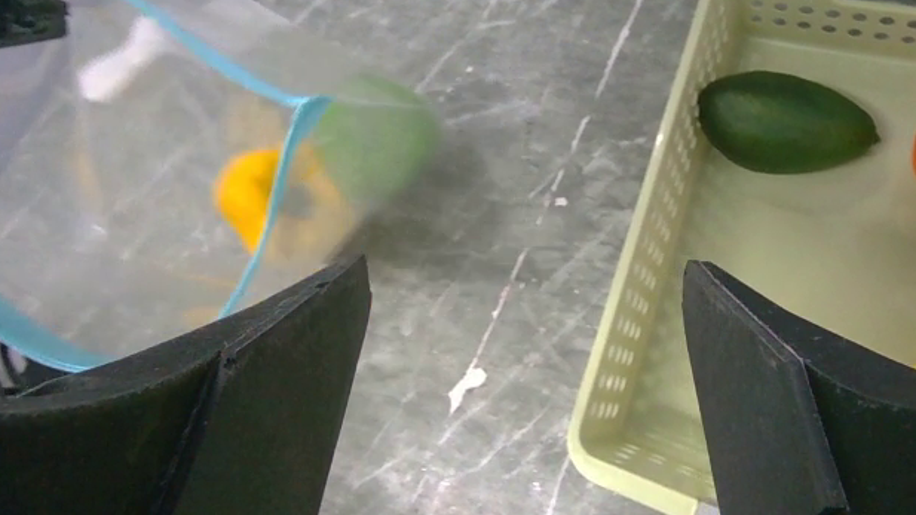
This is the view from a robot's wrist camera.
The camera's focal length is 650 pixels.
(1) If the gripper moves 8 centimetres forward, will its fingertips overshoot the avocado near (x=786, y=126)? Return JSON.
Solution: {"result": false}
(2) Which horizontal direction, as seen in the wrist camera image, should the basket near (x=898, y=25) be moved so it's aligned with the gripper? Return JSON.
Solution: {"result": "left"}
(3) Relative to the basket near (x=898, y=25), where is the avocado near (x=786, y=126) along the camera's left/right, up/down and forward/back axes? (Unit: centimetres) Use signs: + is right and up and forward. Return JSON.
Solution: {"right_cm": -7.3, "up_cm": -6.0, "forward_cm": -2.1}
